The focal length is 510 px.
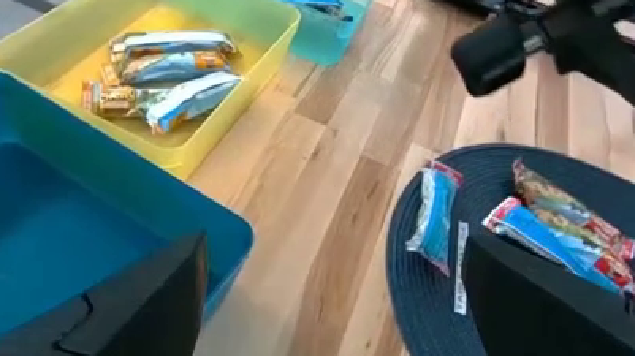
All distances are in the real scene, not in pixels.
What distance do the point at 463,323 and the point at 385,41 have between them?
386 millimetres

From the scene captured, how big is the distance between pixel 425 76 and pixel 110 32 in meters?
0.37

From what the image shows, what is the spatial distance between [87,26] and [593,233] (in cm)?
52.8

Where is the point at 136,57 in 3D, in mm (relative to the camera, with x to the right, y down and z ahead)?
(-183, -122, 512)

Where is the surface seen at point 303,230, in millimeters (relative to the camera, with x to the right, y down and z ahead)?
(-13, 45, 442)

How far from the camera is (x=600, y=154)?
61.6 cm

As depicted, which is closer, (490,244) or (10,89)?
(490,244)

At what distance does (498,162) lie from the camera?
1.832 ft

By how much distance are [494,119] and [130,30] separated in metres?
0.43

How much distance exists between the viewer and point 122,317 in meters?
0.07

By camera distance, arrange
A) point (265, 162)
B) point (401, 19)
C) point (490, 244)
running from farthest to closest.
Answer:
point (401, 19) > point (265, 162) > point (490, 244)

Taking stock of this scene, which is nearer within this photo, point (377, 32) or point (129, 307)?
point (129, 307)

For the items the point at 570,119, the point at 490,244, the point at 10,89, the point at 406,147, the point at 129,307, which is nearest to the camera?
the point at 129,307

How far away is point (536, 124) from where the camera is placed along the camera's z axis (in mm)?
627

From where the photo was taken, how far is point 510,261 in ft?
0.30

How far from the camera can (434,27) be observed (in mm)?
720

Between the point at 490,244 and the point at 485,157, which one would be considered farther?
the point at 485,157

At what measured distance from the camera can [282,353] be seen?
0.37 m

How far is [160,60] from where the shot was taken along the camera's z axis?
1.639ft

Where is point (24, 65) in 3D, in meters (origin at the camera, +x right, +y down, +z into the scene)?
(-0.254, -0.098, 0.432)

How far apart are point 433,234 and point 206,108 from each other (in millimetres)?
234

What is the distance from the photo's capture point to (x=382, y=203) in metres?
0.48

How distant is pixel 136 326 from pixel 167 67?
46.0cm
